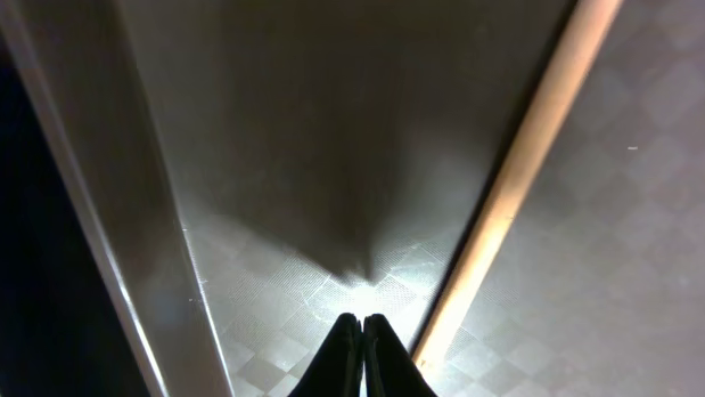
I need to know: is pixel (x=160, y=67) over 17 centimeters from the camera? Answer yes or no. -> no
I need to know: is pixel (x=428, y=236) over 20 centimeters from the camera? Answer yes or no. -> no
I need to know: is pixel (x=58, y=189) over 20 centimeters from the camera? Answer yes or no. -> no
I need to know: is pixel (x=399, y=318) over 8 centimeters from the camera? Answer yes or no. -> yes
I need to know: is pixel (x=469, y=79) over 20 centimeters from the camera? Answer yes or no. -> no
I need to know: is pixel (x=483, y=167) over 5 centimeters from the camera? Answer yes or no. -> yes
